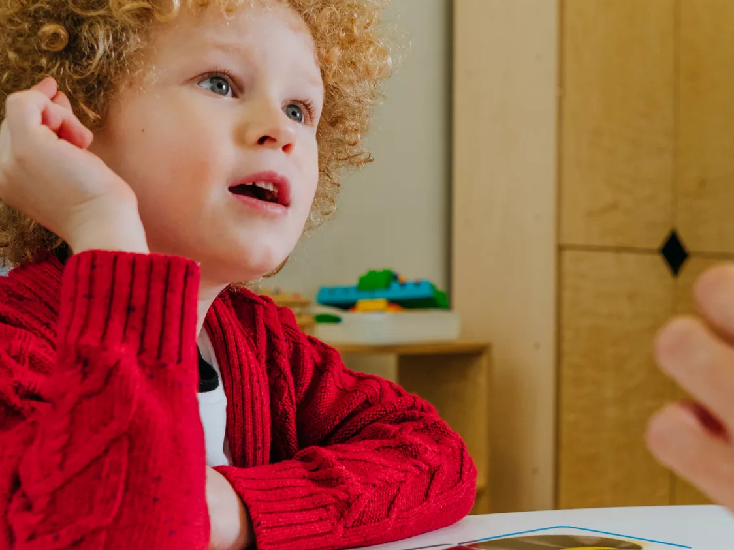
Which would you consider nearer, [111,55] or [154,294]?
[154,294]

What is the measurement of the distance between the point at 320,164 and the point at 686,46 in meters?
1.81

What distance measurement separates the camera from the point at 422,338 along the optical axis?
94.7 inches

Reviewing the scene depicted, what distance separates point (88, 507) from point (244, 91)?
468mm

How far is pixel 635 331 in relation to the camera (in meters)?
2.76

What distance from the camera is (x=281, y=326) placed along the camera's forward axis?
1.16 m

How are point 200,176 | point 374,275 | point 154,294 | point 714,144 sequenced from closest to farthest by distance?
point 154,294 → point 200,176 → point 374,275 → point 714,144

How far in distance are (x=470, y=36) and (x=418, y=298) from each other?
2.57 ft

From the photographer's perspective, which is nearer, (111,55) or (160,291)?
(160,291)

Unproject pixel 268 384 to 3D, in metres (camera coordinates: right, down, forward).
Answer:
(-0.10, 0.11, 1.10)

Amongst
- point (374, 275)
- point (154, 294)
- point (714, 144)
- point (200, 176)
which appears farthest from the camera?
point (714, 144)

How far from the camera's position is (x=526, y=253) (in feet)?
8.80

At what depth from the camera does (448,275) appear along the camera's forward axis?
2958 mm

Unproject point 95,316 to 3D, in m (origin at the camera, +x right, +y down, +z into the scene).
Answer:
(-0.17, 0.03, 0.71)

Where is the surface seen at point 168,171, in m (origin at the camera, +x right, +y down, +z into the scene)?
(-0.17, -0.09, 0.96)

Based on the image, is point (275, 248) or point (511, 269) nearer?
point (275, 248)

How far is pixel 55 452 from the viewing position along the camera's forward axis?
0.66 m

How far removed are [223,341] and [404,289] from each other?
1.36m

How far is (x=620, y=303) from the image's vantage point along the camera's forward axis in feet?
8.96

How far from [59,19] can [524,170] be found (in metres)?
1.74

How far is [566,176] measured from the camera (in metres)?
2.62

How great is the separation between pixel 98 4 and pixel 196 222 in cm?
26

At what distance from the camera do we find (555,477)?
2.57 m
